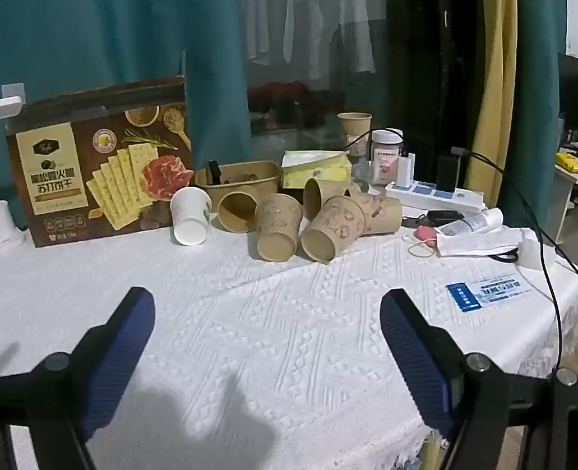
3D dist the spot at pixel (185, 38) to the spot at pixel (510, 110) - 93 cm
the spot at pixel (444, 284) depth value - 42 cm
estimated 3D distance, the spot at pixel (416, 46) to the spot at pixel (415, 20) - 10 cm
